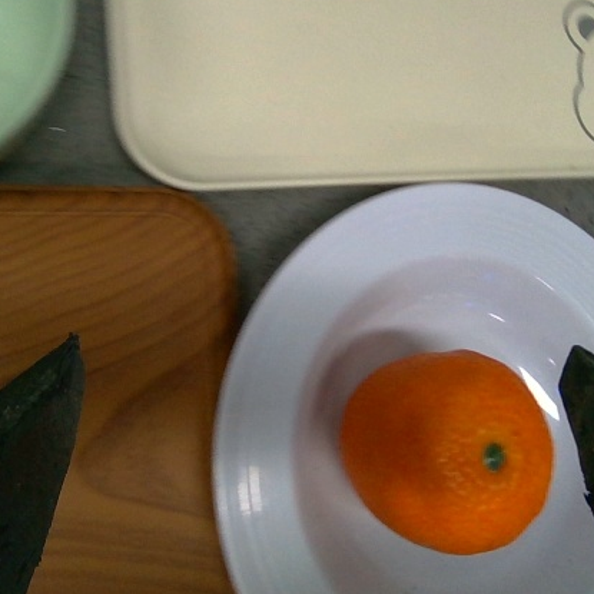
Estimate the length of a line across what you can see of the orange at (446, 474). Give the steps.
Actual size ≈ 6.4 cm
Endpoints: (446, 354), (446, 553)
Size in the image = 553 - 354 = 199 px
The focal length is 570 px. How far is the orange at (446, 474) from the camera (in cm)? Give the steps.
Distance from the camera = focal length * actual size / size in the image = 570 * 6.4 / 199 = 18.3 cm
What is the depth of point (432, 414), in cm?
18.6
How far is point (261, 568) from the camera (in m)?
0.197
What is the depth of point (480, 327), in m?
0.258
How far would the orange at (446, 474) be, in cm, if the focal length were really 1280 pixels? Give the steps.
Distance from the camera = focal length * actual size / size in the image = 1280 * 6.4 / 199 = 41.2 cm
